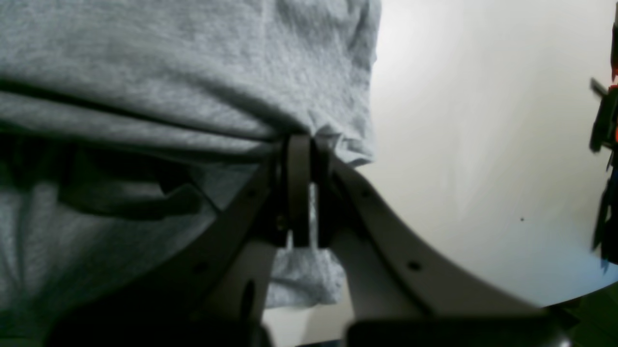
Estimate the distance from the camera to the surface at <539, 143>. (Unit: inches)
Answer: Somewhere near 12.3 inches.
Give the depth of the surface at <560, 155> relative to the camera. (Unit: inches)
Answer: Somewhere near 13.4 inches.
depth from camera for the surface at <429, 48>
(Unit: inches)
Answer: About 8.7 inches from the camera.
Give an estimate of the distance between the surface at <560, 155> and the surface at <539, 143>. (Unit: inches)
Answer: approx 2.4 inches
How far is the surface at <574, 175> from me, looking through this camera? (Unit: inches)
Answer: I'd say 14.3 inches.
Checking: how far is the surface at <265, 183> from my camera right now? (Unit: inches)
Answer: Somewhere near 3.5 inches.
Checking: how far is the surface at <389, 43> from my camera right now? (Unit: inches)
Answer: Depth: 8.0 inches.
